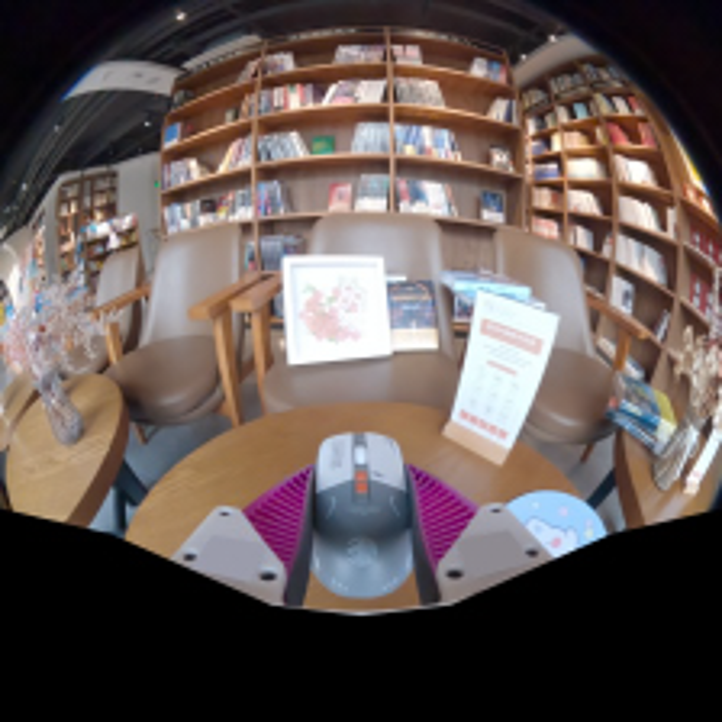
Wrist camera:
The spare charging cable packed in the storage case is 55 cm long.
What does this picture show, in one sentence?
A gripper's wide-angle view of a grey computer mouse on a round wooden table, with chairs and full bookshelves behind it.
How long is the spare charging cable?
55 cm
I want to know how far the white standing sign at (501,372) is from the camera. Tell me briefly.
About 31.5 centimeters from the camera.
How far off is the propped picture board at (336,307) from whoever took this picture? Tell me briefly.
Looks like 75.6 centimeters.
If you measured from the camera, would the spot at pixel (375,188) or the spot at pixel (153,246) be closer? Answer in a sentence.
That's the spot at pixel (375,188).
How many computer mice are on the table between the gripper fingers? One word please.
One
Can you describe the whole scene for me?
It's a bookshop or library-style seating area, with tall wooden shelves of books behind taupe chairs with wooden arms. A round wooden table sits in front, with a grey mouse between the gripper's magenta-ribbed fingers and a white sign standing nearby. Side tables with vases of dried-looking flowers are at the left and right.
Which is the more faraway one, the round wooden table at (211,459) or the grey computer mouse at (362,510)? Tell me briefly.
Looks like the round wooden table.
